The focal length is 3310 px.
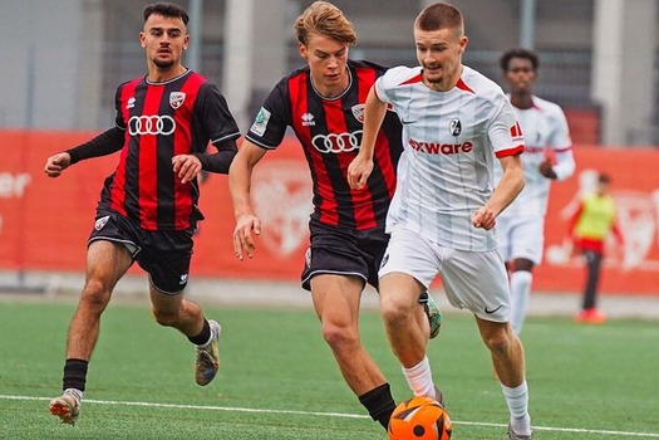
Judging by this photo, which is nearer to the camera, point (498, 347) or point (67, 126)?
point (498, 347)

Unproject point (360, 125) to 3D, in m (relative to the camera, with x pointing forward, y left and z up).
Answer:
(15.32, -0.15, 0.44)

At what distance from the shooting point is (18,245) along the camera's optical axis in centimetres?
4694

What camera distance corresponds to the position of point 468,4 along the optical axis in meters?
66.0

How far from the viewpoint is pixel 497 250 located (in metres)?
14.5

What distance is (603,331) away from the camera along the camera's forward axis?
39174 millimetres

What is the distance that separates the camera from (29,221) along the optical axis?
46.9m

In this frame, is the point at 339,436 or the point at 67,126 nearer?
the point at 339,436

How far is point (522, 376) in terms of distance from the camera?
1445 cm

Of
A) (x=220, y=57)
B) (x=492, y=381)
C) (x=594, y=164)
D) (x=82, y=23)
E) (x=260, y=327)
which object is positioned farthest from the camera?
(x=82, y=23)

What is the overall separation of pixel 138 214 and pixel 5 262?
29.9m

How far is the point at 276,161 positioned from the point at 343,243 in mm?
30834

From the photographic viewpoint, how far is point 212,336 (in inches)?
774

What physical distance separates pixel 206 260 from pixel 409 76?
32014 millimetres

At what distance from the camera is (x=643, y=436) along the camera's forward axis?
17.5 meters

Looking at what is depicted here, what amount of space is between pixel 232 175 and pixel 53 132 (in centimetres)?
3230

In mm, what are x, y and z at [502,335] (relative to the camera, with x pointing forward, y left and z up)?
(14277, -747, -495)

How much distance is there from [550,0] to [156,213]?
49504mm

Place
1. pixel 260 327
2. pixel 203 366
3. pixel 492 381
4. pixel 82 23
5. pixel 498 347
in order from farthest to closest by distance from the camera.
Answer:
pixel 82 23
pixel 260 327
pixel 492 381
pixel 203 366
pixel 498 347

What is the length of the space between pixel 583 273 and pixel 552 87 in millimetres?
7255

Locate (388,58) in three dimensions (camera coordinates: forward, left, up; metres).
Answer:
(50.17, -0.89, 2.44)

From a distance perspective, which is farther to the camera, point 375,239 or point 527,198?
point 527,198

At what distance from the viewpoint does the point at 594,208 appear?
141 ft
